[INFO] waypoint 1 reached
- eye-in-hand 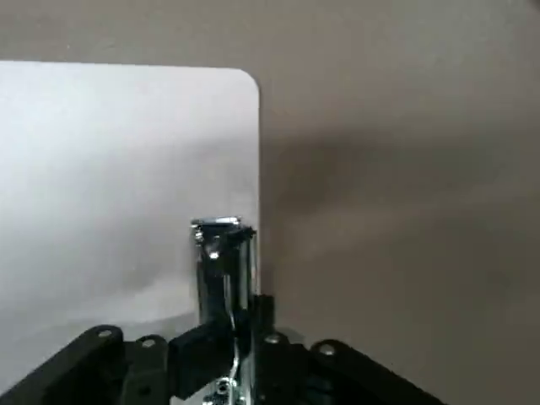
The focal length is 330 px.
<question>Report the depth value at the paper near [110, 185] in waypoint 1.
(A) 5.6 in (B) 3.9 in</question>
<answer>(A) 5.6 in</answer>
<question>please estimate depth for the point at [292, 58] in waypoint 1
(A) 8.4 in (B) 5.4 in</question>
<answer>(B) 5.4 in</answer>
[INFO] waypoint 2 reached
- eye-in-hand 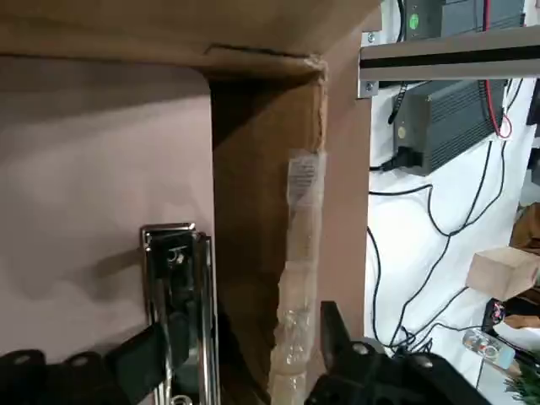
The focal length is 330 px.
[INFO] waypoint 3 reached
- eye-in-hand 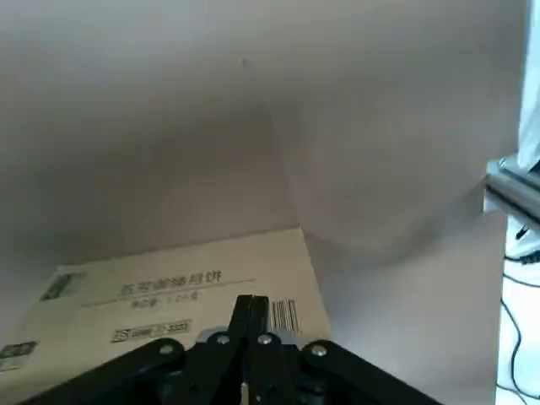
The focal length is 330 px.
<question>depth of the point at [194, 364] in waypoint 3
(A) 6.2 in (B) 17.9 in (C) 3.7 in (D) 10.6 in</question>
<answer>(C) 3.7 in</answer>
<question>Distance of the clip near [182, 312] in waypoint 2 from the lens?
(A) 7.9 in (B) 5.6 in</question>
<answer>(B) 5.6 in</answer>
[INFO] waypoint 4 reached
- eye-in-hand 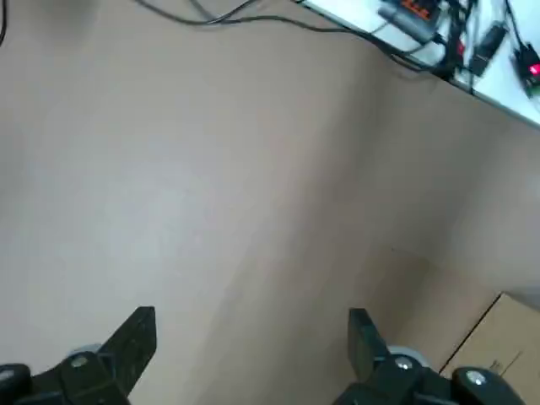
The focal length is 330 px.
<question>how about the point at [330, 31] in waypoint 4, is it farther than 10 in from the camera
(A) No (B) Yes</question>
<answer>(B) Yes</answer>
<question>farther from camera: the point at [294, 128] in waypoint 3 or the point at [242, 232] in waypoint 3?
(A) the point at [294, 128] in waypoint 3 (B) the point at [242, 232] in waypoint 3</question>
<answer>(B) the point at [242, 232] in waypoint 3</answer>
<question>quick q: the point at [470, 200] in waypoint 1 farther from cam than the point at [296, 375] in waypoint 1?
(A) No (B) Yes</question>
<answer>(B) Yes</answer>
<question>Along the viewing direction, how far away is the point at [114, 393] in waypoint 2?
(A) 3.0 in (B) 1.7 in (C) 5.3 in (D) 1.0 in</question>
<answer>(A) 3.0 in</answer>
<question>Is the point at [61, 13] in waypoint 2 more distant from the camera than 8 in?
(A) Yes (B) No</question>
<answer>(B) No</answer>
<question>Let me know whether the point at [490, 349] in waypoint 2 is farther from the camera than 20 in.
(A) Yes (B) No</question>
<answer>(A) Yes</answer>
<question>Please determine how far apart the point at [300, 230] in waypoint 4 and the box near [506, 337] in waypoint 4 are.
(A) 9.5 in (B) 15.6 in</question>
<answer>(B) 15.6 in</answer>
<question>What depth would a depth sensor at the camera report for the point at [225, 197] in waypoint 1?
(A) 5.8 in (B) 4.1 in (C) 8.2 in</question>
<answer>(A) 5.8 in</answer>
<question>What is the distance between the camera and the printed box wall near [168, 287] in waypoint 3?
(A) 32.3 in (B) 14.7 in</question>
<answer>(B) 14.7 in</answer>
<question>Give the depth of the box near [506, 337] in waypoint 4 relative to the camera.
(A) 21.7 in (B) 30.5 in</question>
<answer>(A) 21.7 in</answer>
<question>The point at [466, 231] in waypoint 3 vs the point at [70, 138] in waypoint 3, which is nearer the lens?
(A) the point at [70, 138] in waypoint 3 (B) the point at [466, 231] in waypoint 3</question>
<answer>(A) the point at [70, 138] in waypoint 3</answer>
